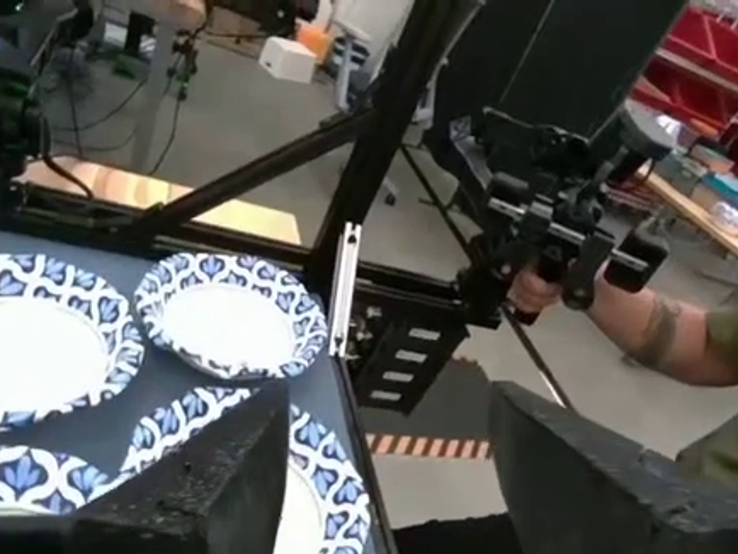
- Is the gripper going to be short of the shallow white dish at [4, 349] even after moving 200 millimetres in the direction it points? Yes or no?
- Yes
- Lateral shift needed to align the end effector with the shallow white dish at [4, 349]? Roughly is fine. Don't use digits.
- Two hundred eighty-three millimetres to the left
